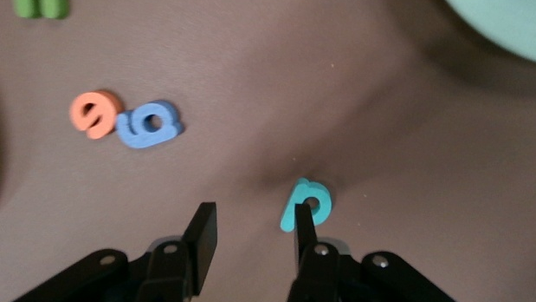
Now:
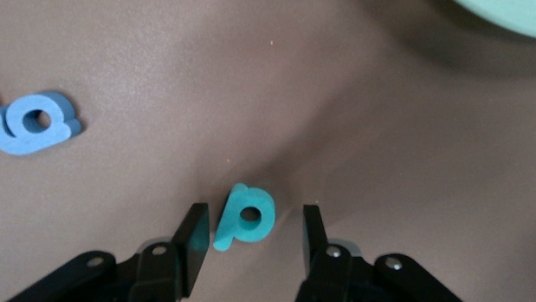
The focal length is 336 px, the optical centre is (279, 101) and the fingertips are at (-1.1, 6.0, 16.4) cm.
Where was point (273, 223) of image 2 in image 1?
[329, 211]
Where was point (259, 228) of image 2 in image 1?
[318, 214]
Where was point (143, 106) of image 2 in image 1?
[225, 112]
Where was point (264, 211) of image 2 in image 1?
[322, 201]
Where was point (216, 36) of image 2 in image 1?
[279, 52]
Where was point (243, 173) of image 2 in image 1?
[306, 169]
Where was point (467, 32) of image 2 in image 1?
[480, 51]
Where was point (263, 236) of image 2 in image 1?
[322, 221]
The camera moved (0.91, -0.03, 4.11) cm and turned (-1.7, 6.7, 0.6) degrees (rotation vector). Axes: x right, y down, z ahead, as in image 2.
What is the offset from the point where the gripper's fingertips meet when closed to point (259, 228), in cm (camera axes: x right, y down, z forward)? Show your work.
Match in image 1: (318, 214)
Lens distortion: small
With the camera's turn undone = (318, 214) rotated by (1.7, -6.7, -0.6) degrees = (279, 202)
Parallax in y = 202 − 228 = -26 px
Pixels from centre = 202 − 101 = 101 px
Depth = (focal length × move down − pixels from centre × move ahead) ÷ parallax = (336 × (-0.03) − 101 × 4.11) ÷ (-26) = (-10.08 − 415.11) ÷ (-26) = -425.19 ÷ (-26) = 16.4 cm
Right of the camera = (x − centre x) × depth ÷ focal length = (259 − 279) × 16.4 ÷ 336 = -1.0 cm
Down from the camera = (y − centre y) × depth ÷ focal length = (228 − 101) × 16.4 ÷ 336 = 6.2 cm
From the fingertips = (right, down, depth) − fingertips = (-1.0, 6.2, 16.4) − (-1.1, 6.0, 16.4) = (0.1, 0.2, 0.0) cm
Between the fingers? yes
